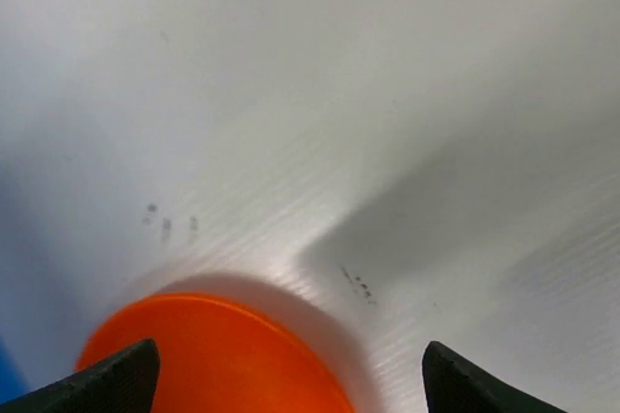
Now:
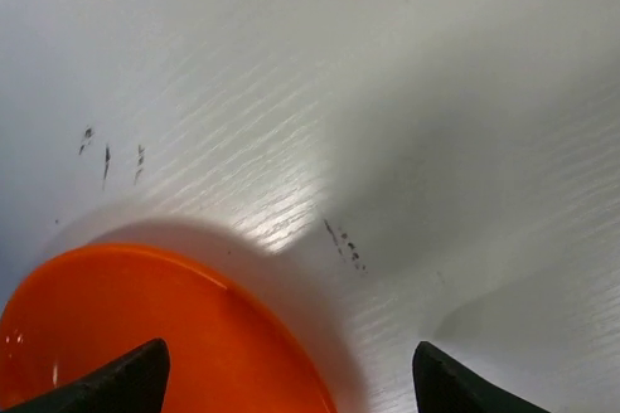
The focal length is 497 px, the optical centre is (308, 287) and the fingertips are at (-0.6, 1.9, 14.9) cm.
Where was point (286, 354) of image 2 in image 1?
[316, 376]
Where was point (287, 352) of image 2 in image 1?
[316, 374]
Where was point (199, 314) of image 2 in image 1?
[241, 345]
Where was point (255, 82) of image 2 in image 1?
[283, 165]
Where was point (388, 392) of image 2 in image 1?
[404, 408]
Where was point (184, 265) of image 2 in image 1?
[228, 306]
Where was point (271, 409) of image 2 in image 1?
out of view
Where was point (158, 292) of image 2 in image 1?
[207, 329]
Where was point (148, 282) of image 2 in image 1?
[198, 322]
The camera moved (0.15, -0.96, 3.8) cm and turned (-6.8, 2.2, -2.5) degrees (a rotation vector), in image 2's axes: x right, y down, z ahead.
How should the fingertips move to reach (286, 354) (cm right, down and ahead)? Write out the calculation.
Match in image 1: (316, 376)
Lens distortion: small
Corrected for the turn = (316, 376) rotated by (6.8, -2.2, 2.5) degrees = (294, 316)
Disparity in y = 316 - 354 = -38 px
Pixels from centre = 316 - 287 = 29 px
Depth = (focal length * move down - pixels from centre * move ahead) / disparity = (497 * (-0.96) - 29 * 3.8) / (-38) = (-477.12 - 110.2) / (-38) = -587.32 / (-38) = 15.5 cm
Right of the camera = (x - centre x) * depth / focal length = (286 - 308) * 15.5 / 497 = -0.7 cm
Down from the camera = (y - centre y) * depth / focal length = (354 - 287) * 15.5 / 497 = 2.1 cm
From the fingertips = (right, down, depth) - fingertips = (-0.7, 2.1, 15.5) - (-0.6, 1.9, 14.9) = (-0.1, 0.2, 0.6) cm
Between the fingers? yes
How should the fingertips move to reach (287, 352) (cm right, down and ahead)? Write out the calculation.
Match in image 1: (316, 374)
Lens distortion: small
Corrected for the turn = (316, 374) rotated by (6.8, -2.2, 2.5) degrees = (294, 314)
Disparity in y = 314 - 352 = -38 px
Pixels from centre = 314 - 287 = 27 px
Depth = (focal length * move down - pixels from centre * move ahead) / disparity = (497 * (-0.96) - 27 * 3.8) / (-38) = (-477.12 - 102.6) / (-38) = -579.72 / (-38) = 15.3 cm
Right of the camera = (x - centre x) * depth / focal length = (287 - 308) * 15.3 / 497 = -0.6 cm
Down from the camera = (y - centre y) * depth / focal length = (352 - 287) * 15.3 / 497 = 2.0 cm
From the fingertips = (right, down, depth) - fingertips = (-0.6, 2.0, 15.3) - (-0.6, 1.9, 14.9) = (0.0, 0.1, 0.4) cm
Between the fingers? yes
